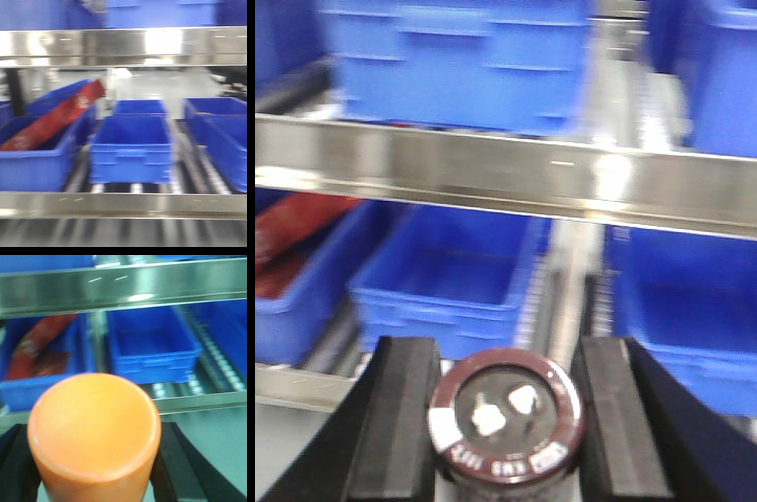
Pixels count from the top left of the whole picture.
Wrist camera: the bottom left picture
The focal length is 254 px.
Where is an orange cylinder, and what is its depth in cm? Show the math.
Pixel: (94, 425)
Endpoints: (28, 437), (160, 437)
Size in the image = 160 - 28 = 132 px
Actual size ≈ 4.8 cm
Depth = focal length · actual size / size in the image = 254 · 4.8 / 132 = 9.2 cm
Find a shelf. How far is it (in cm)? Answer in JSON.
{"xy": [86, 286], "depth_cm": 57.8}
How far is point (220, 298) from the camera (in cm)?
64.1
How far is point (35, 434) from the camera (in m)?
0.091
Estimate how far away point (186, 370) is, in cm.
106.0
